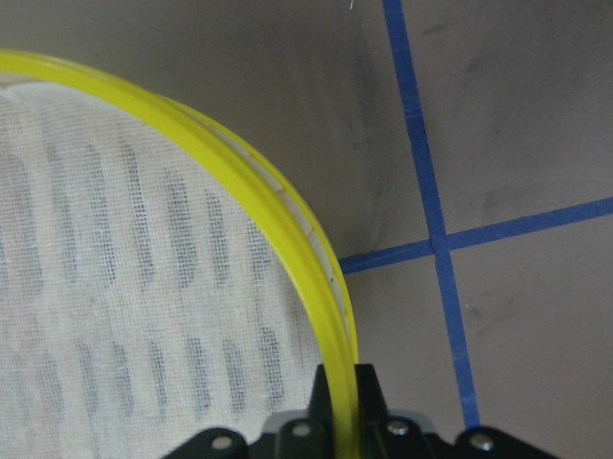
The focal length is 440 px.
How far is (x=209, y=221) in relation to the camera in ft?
0.602

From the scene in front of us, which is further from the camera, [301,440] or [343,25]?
[343,25]

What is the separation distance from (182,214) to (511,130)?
18.8 centimetres

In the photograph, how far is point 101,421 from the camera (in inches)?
7.99

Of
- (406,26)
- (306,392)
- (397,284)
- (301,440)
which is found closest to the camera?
(301,440)

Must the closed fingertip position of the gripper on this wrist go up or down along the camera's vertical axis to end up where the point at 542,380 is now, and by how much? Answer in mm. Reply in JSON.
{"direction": "down", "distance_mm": 37}

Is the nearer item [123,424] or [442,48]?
[123,424]

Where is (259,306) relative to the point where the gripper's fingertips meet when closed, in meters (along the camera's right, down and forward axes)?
(-0.034, -0.026, 0.030)

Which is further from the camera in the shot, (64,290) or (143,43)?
(143,43)

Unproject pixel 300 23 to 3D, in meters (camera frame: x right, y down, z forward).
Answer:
(-0.007, -0.112, 0.244)

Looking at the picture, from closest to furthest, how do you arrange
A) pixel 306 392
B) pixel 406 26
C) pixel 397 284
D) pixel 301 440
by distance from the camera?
pixel 301 440 → pixel 306 392 → pixel 406 26 → pixel 397 284

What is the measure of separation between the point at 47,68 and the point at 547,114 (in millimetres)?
245

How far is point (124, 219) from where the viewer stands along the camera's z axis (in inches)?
7.31

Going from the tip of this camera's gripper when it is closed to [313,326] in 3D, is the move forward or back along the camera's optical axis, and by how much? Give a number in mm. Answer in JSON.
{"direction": "back", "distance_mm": 30}

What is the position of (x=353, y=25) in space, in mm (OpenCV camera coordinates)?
(23, -111, 244)

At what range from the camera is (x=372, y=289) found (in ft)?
0.883

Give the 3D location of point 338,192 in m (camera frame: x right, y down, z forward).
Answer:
(0.015, -0.020, 0.259)

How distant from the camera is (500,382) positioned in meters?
0.279

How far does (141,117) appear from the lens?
0.124 m

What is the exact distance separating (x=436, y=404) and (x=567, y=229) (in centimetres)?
13.5

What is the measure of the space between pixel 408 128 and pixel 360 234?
0.067 meters

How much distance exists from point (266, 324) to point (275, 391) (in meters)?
0.030

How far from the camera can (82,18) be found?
9.61 inches

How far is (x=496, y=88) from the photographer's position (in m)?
0.249

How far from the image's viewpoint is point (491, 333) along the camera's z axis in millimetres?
273

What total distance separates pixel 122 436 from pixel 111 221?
10.0 centimetres

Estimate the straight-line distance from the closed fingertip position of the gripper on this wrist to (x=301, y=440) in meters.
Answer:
0.053
